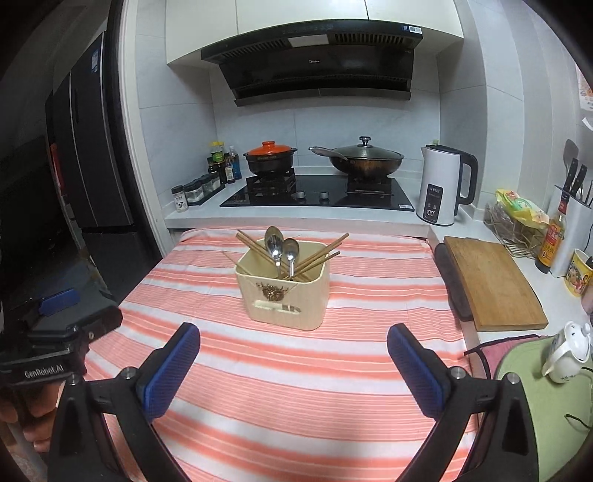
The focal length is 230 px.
Query: Camera distance of the spot at (388, 436)? Round it.
Result: Its depth is about 0.23 m.
Query: I'm trying to figure out if the spot at (289, 92) or the spot at (232, 185) is closer to the camera. Which?
Result: The spot at (289, 92) is closer.
Query: Based on this photo, what's the distance between the spot at (289, 92) and the spot at (289, 409)? Round it.
Result: roughly 1.22 m
